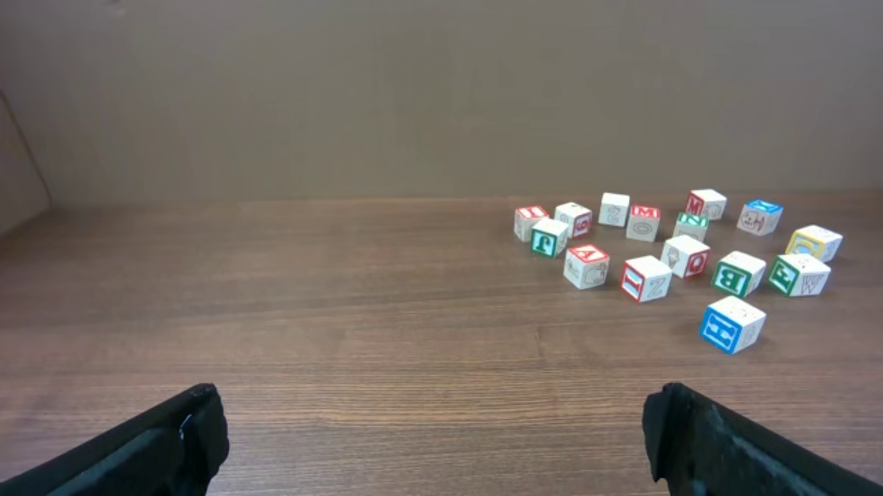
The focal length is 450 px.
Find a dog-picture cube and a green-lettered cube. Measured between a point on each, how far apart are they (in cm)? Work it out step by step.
Dog-picture cube: at (587, 261), depth ~ 41.8 cm
Green-lettered cube: at (740, 269), depth ~ 40.1 cm
Difference across the image ~ 13.4 cm
Depth difference = 41.8 - 40.1 = 1.7 cm
Straight-line distance = sqrt(difference across the image**2 + depth difference**2) = sqrt(13.4**2 + 1.7**2) = 13.5 cm
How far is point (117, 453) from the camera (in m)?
0.065
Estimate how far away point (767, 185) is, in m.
0.626
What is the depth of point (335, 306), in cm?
41.1
